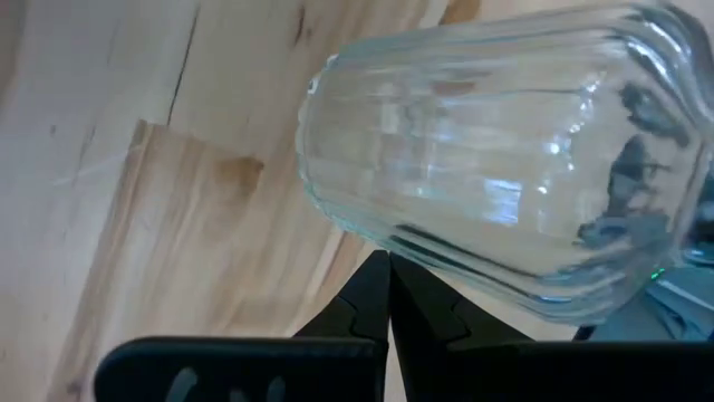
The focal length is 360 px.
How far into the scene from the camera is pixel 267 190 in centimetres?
14.2

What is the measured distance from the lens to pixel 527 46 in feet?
0.507

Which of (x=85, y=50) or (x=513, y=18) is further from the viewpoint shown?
(x=513, y=18)

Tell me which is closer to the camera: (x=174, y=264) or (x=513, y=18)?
(x=174, y=264)

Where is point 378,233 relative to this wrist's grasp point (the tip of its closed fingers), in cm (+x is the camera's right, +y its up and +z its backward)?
(-0.1, 0.6, -5.1)

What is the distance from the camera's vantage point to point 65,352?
132 millimetres

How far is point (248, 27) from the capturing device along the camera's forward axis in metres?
0.120

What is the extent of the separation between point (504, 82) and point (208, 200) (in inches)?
5.07

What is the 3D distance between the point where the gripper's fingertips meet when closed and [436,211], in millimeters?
54

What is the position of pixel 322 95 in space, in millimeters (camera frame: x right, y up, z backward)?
(-14, 41, -138)

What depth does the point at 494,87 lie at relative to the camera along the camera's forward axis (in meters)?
0.150

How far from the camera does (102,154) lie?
115 mm

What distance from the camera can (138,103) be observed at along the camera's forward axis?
0.114 m

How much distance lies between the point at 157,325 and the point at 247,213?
0.188ft

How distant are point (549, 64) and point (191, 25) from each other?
0.464 ft

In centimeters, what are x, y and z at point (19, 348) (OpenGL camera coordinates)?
(-11.8, -5.1, -12.5)

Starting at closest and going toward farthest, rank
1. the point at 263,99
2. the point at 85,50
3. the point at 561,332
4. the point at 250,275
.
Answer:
the point at 85,50, the point at 263,99, the point at 250,275, the point at 561,332

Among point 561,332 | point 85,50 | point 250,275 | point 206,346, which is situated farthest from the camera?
point 561,332

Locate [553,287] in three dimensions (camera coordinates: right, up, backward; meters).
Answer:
(0.094, -0.040, -0.174)

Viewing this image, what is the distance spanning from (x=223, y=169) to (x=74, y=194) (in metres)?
0.047

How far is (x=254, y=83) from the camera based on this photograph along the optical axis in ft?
0.415

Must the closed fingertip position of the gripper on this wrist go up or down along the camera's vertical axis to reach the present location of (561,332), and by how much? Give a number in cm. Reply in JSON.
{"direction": "down", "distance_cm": 7.9}

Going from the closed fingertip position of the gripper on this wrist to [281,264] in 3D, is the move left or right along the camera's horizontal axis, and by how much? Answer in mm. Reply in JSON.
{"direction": "left", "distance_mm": 44}

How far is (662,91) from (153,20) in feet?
0.713

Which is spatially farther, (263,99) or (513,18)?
(513,18)

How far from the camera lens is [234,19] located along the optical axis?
0.385 feet

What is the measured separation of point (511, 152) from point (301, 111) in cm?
8.9
